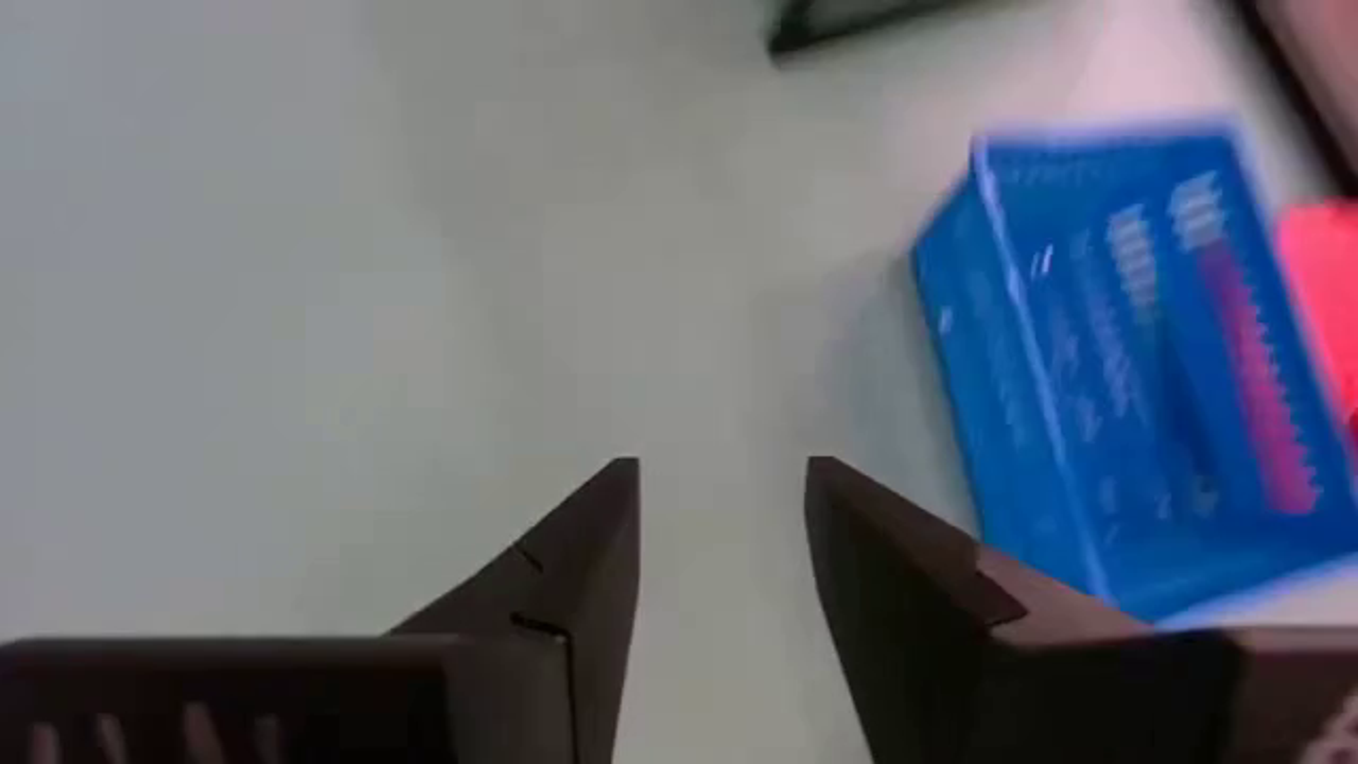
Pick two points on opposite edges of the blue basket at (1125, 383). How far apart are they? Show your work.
Physical size ≈ 15.2 cm
Opposite edges: (1037, 136), (1206, 601)
Apparent size = √((1206 - 1037)² + (601 - 136)²) = 495 px
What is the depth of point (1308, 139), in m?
0.327
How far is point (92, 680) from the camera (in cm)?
3.4
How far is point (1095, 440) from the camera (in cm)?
26.2
